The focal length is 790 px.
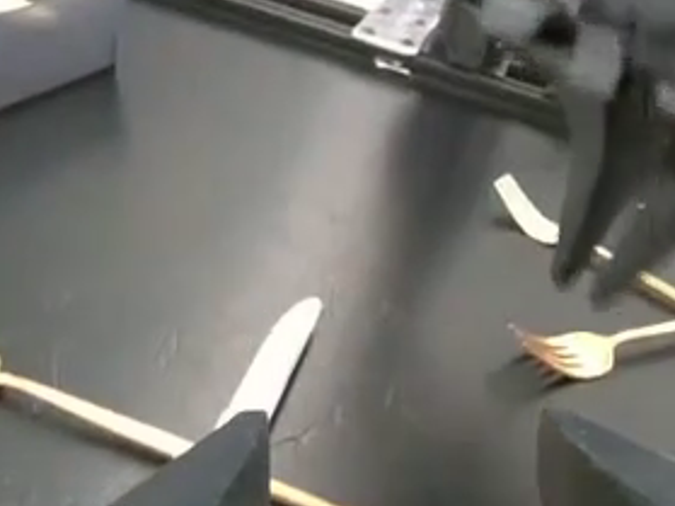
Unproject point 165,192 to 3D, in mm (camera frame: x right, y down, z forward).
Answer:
(-88, -31, 407)

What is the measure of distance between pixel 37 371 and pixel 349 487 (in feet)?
0.410

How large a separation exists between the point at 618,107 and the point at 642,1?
46 millimetres

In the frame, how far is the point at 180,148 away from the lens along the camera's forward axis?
445 millimetres

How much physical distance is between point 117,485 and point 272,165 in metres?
0.234

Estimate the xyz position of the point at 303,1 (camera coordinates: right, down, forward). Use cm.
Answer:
(-2.7, -20.0, 64.2)

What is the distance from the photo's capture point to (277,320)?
1.131 ft

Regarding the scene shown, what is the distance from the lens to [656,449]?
32.8 centimetres

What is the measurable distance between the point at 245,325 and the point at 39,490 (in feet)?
0.374

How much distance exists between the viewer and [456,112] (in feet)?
1.843

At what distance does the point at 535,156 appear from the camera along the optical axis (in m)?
0.531

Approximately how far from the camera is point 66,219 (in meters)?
0.372

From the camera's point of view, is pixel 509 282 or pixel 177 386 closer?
pixel 177 386

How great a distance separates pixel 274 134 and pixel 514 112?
197 millimetres

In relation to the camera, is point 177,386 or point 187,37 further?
point 187,37

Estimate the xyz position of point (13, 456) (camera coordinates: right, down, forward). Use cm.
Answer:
(-10.9, 6.9, 25.9)

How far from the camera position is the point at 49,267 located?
0.342 m

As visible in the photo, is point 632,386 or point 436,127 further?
point 436,127

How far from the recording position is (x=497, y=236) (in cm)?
44.0

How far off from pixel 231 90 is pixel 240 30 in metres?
0.104

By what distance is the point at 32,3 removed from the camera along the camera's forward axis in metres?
0.422

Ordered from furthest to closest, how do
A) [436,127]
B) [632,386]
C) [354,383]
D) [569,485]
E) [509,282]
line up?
[436,127] > [509,282] > [632,386] > [354,383] > [569,485]

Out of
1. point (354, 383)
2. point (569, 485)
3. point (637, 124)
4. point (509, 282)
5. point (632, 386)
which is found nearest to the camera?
point (569, 485)
